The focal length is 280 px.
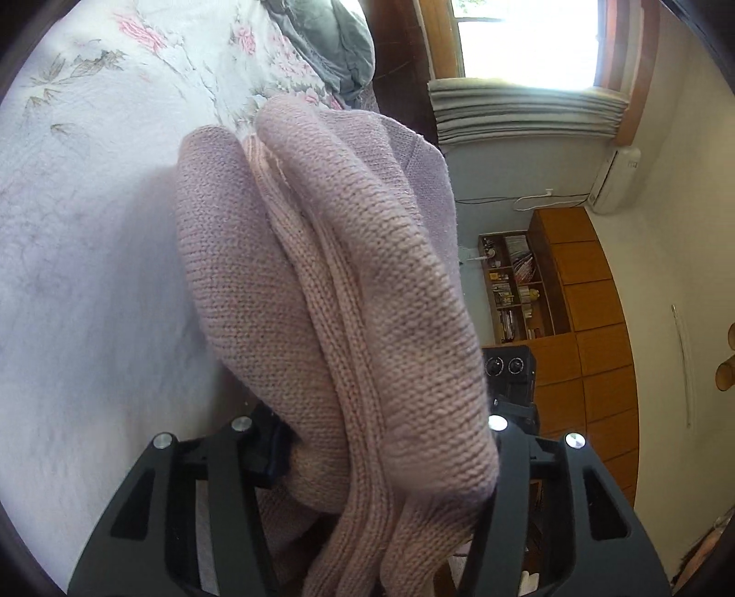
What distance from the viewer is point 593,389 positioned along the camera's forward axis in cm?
164.3

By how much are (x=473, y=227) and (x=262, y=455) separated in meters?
2.94

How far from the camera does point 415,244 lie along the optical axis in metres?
0.07

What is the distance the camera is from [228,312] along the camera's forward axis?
0.08m

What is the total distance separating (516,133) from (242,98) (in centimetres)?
176.4

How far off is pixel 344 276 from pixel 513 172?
2457 millimetres

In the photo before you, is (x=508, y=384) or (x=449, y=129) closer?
(x=508, y=384)

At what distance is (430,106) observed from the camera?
1.38m

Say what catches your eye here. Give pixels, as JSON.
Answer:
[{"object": "bed", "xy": [92, 275]}]

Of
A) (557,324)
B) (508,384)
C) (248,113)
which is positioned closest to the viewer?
(508,384)

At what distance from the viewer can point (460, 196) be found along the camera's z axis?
2.27m

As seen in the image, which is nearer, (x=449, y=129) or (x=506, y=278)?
(x=449, y=129)

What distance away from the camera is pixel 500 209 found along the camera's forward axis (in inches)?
94.31

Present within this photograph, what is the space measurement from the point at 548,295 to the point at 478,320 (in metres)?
0.76

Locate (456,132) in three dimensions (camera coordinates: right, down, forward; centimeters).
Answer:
(55.9, -109.0, 152.6)

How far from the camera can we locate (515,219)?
2.52 m

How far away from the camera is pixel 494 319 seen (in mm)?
2595

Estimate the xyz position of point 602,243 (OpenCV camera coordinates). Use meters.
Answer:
(2.222, -0.559, 1.980)
